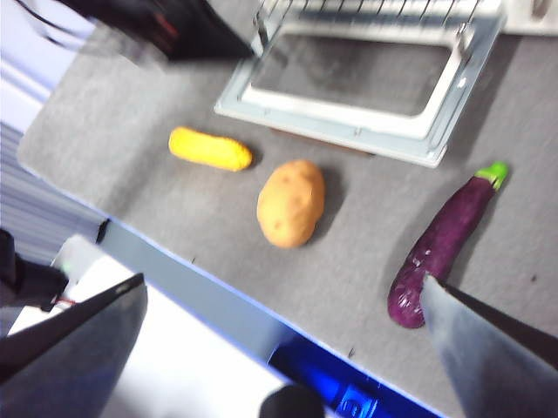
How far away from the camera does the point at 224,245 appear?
18.20 inches

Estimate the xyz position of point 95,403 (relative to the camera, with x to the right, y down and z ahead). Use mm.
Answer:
(-49, 50, 101)

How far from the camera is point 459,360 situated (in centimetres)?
11.0

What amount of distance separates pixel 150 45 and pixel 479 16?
0.30 metres

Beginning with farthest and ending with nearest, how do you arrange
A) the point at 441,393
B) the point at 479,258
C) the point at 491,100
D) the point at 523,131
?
1. the point at 491,100
2. the point at 523,131
3. the point at 479,258
4. the point at 441,393

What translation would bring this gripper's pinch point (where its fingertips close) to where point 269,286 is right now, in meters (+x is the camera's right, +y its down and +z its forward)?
(-0.017, 0.057, 0.282)

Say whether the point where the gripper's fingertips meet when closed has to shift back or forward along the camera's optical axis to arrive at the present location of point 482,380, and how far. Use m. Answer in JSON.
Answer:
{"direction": "back", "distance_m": 0.034}

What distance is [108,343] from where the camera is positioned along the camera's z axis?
0.344ft

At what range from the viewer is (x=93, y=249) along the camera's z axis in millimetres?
567

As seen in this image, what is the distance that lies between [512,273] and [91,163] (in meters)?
0.61

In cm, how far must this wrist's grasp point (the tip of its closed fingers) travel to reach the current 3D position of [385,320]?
24.6

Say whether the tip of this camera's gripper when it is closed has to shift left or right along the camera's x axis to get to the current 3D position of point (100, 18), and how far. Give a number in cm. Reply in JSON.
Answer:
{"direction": "left", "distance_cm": 13.6}

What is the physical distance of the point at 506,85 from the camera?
0.38 m

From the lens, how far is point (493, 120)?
1.229 ft

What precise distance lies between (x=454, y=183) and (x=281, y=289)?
0.654 ft

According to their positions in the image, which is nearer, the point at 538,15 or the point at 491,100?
the point at 538,15

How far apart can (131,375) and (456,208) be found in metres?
0.40

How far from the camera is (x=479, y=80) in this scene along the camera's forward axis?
398mm

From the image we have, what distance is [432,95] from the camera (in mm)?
379

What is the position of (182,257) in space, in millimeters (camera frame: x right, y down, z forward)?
(-128, 61, 485)

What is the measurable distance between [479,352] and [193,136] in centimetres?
45.5

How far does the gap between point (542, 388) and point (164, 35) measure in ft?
1.03

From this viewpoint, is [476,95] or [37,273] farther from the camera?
[37,273]

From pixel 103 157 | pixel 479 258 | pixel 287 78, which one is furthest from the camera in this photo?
pixel 103 157

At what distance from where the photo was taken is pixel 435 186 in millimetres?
376

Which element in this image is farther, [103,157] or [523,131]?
[103,157]

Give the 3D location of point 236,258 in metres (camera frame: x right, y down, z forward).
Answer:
(-0.056, 0.058, 0.448)
